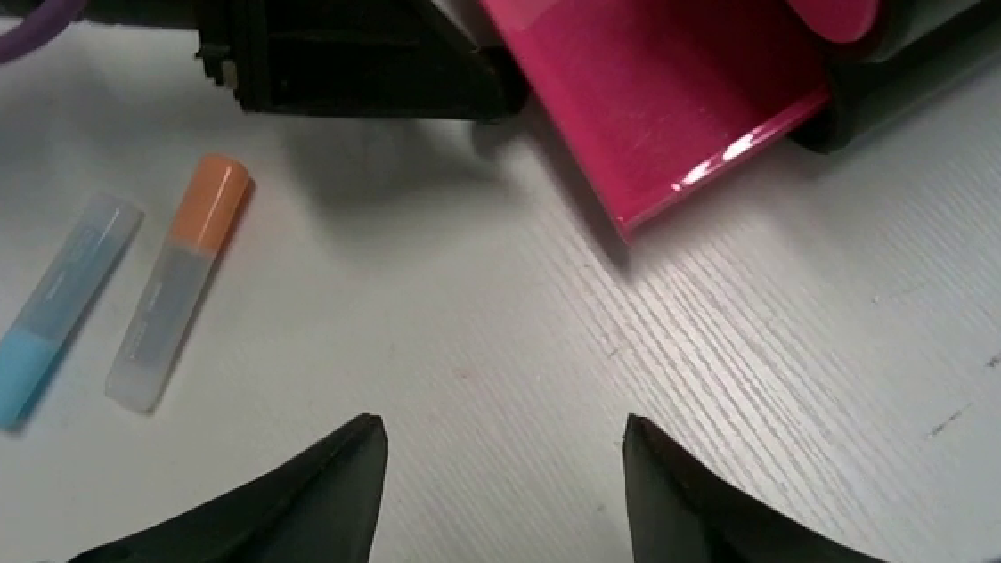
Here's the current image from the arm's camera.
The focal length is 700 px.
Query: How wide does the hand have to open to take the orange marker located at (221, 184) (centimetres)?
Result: 2.3
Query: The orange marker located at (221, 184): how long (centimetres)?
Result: 11.8
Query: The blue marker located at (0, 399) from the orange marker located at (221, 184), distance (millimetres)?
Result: 138
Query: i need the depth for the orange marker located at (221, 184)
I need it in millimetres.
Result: 309
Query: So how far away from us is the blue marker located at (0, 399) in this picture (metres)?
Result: 0.309
